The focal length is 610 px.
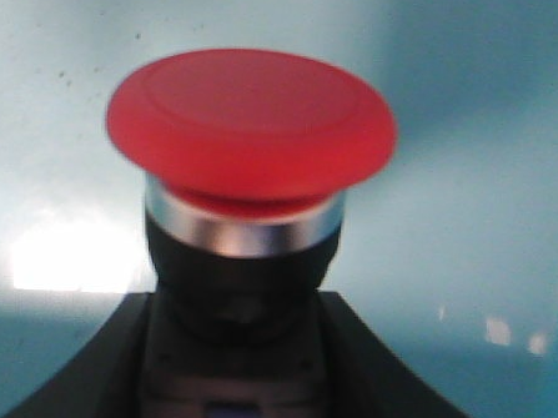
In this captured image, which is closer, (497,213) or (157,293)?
(157,293)

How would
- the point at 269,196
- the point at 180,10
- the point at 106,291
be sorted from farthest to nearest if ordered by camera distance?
the point at 106,291 > the point at 180,10 > the point at 269,196

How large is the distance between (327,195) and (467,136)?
0.101 metres

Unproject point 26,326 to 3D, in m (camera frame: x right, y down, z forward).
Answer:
(-0.077, 0.036, 0.184)

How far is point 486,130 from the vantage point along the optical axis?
0.579 feet

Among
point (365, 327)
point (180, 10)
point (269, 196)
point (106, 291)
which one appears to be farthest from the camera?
point (106, 291)

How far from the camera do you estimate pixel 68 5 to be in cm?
15.8

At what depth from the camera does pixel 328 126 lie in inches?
3.29

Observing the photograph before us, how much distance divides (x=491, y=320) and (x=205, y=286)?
130mm

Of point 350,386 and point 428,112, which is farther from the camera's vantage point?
point 428,112

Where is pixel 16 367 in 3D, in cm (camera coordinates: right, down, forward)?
(-8.1, 4.9, 18.8)

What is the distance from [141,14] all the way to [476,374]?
5.78 inches

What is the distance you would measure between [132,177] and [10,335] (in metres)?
0.063

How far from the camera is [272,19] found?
6.42 inches

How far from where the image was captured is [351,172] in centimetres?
8.5

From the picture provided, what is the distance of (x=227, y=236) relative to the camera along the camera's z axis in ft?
0.278

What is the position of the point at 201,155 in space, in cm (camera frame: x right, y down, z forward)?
(-1.0, -0.7, 7.9)

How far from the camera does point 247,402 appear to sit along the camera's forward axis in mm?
92

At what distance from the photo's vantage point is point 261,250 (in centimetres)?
8.6

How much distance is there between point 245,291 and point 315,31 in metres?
0.098

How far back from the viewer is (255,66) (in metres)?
0.096

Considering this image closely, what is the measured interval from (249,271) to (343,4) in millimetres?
102

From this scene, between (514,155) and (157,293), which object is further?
(514,155)
